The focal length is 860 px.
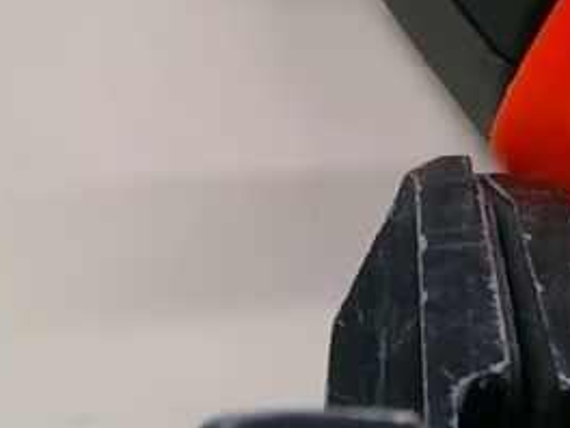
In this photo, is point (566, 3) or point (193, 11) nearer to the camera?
point (566, 3)

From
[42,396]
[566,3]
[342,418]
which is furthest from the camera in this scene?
[42,396]

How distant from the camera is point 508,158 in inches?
3.89

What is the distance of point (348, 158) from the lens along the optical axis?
136 millimetres

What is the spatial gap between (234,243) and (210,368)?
19 mm

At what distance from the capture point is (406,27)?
0.435 ft

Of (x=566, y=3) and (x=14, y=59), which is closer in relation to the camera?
(x=566, y=3)

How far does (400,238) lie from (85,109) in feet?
0.267

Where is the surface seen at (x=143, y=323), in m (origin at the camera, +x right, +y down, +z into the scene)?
(-0.020, 0.015, 0.127)

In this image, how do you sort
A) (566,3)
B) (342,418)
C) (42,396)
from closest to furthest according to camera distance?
(342,418)
(566,3)
(42,396)

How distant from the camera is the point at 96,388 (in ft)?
0.403

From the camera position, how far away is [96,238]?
13.3cm

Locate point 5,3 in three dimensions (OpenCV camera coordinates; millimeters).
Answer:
(-48, -37, 155)

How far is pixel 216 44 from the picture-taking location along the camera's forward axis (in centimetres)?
14.9

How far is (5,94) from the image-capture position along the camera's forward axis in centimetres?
14.6

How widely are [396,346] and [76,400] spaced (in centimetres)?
6.8

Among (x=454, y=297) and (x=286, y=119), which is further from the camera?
(x=286, y=119)

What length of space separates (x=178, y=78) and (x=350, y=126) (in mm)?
30

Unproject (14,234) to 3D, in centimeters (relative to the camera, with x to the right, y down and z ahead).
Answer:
(-3.9, 0.3, 13.3)

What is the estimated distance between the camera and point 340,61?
0.144 m

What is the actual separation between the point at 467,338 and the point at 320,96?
8.3 cm

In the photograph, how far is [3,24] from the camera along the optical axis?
15.2 cm

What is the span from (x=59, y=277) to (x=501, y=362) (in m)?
0.083
